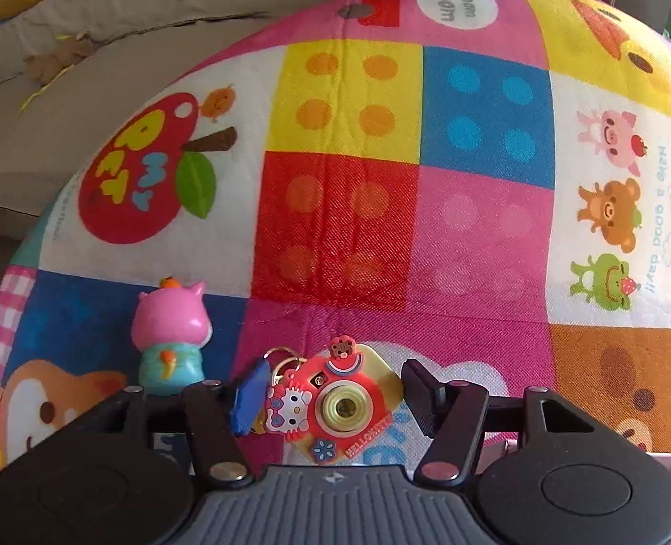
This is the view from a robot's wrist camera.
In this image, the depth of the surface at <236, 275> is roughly 23 cm.
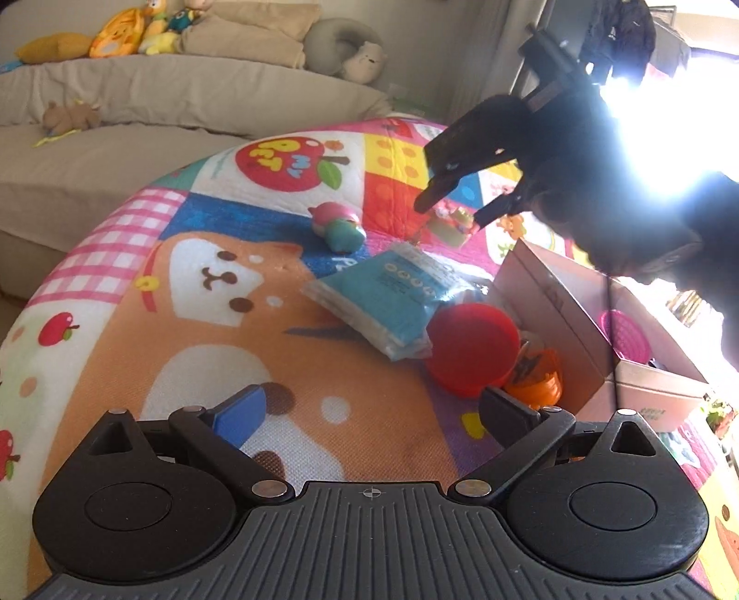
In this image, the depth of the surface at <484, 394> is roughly 13 cm.
